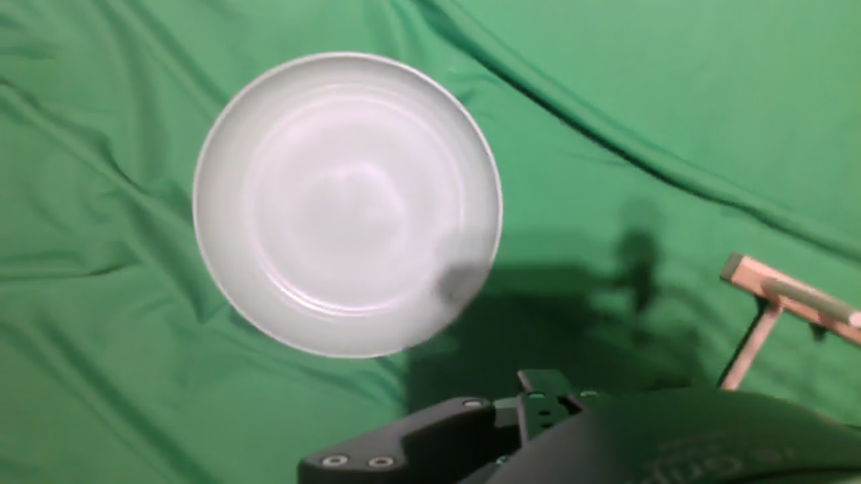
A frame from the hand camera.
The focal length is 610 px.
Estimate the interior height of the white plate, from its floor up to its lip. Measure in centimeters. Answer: 1.9
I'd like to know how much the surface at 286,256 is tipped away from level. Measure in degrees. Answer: 6
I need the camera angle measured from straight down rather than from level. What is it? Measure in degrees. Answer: 8
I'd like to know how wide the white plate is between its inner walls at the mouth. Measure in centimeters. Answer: 18.8
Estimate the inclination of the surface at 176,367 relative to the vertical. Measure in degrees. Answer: 90
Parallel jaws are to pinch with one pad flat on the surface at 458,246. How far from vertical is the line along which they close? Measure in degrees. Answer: 17
